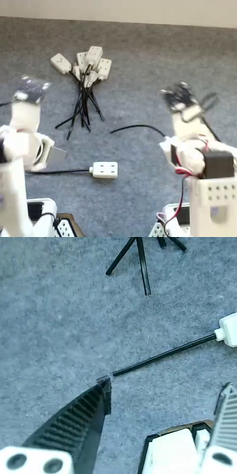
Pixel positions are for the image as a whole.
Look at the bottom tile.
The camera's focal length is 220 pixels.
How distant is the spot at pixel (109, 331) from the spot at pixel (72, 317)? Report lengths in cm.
The spot at pixel (72, 317) and the spot at pixel (109, 331) sit about 4.2cm from each other.
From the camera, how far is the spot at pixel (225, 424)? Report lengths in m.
Relative to the camera, the spot at pixel (225, 424) sits at a depth of 0.090m.
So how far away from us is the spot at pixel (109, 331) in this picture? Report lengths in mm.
The camera is separated from the spot at pixel (109, 331) by 233mm.
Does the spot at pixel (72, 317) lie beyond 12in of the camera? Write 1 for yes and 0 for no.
0
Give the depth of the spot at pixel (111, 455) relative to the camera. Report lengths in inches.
The spot at pixel (111, 455) is at a depth of 10.2in.
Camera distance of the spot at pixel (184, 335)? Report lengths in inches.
The spot at pixel (184, 335) lies at roughly 8.8in from the camera.
